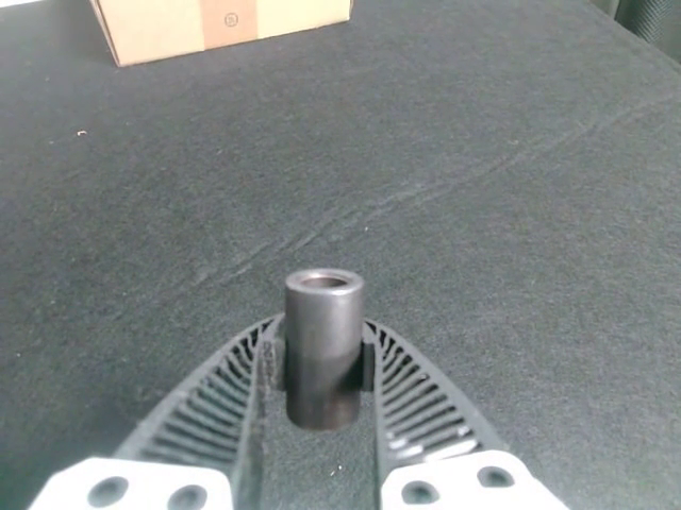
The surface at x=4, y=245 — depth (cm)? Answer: 25.1
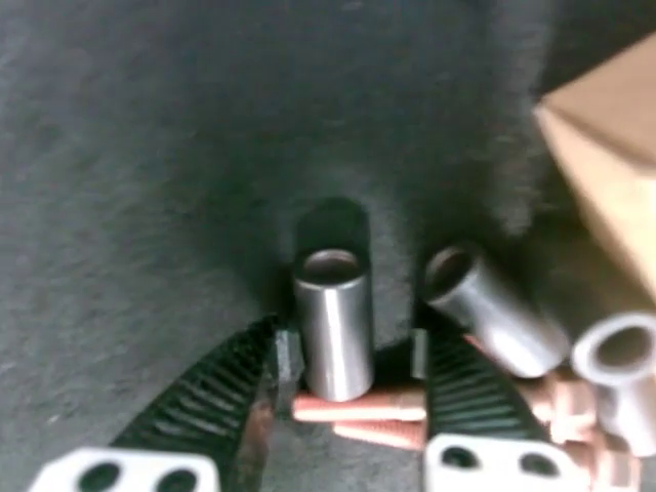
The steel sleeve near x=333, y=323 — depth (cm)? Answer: 10.0
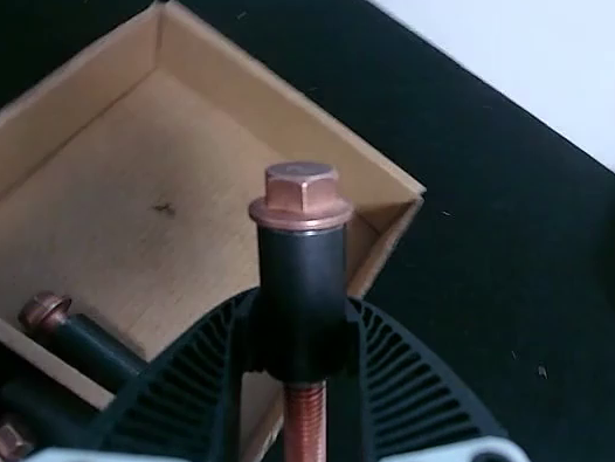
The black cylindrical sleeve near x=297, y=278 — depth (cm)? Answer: 11.4
